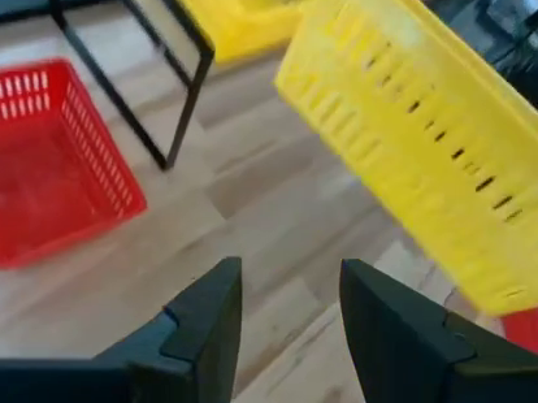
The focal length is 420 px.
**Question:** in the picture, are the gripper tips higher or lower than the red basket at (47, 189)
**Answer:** In the picture, the gripper tips appear lower than the red basket at (47, 189).

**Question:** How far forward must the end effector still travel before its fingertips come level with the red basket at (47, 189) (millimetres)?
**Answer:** It's 245 millimetres.

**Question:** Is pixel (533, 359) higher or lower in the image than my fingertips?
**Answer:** In the image, pixel (533, 359) appears lower than the fingertips.

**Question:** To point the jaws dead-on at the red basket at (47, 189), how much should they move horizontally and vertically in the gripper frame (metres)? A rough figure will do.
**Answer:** In the gripper's frame, pointing the fingers straight at the red basket at (47, 189) calls for a shift of 0.19 metres left and 0.05 metres down.

